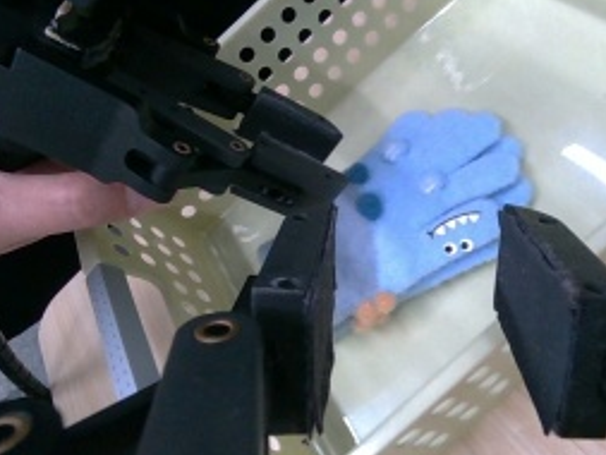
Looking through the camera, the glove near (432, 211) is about 23.0cm away.
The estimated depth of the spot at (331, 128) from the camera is 22.8cm.
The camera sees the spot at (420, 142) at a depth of 25.4cm.
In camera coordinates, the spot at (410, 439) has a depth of 16.3cm.
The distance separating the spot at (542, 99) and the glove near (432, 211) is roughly 8.5cm.
